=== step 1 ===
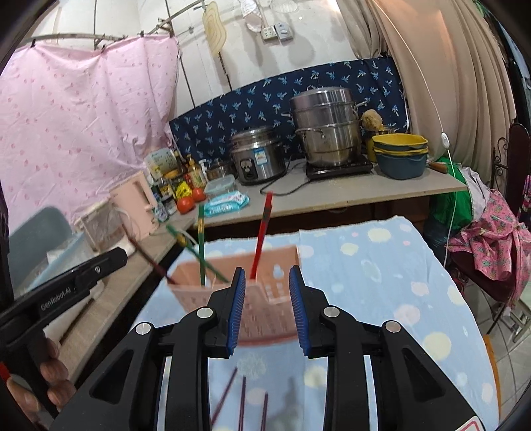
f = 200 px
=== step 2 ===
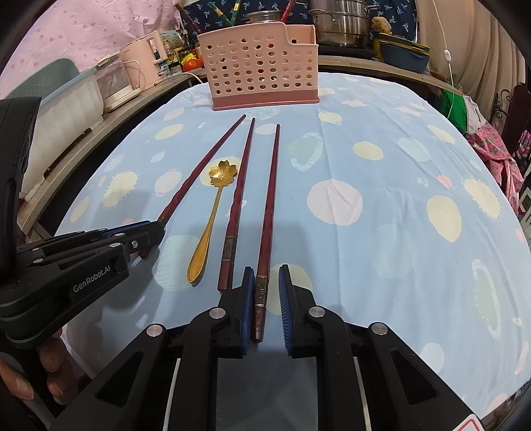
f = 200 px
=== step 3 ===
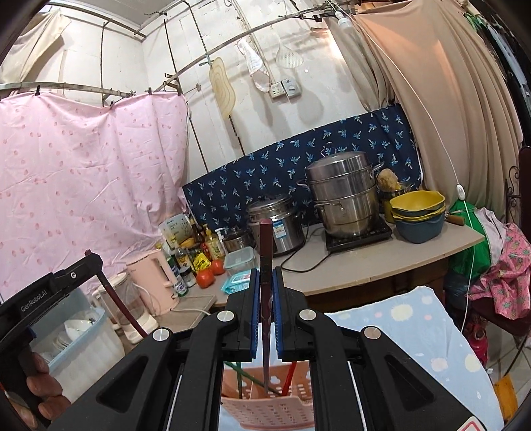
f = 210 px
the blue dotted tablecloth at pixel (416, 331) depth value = 0.327 m.
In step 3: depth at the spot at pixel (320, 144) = 1.058 m.
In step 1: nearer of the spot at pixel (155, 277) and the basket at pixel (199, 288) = The basket at pixel (199, 288).
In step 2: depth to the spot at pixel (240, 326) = 0.071 m.
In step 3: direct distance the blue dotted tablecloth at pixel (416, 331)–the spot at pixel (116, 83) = 1.942 m.
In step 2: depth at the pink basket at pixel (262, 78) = 0.270 m.
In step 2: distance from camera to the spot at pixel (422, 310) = 0.095 m.
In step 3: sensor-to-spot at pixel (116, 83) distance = 0.949 m.
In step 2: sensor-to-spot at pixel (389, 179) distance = 0.166 m.
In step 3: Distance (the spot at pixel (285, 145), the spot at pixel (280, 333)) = 1.128 m.
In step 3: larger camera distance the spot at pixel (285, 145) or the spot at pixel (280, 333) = The spot at pixel (285, 145).
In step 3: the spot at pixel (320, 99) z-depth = 1.098 m.
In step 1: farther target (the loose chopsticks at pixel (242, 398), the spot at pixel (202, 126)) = The spot at pixel (202, 126).
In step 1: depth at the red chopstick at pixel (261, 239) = 0.275 m.
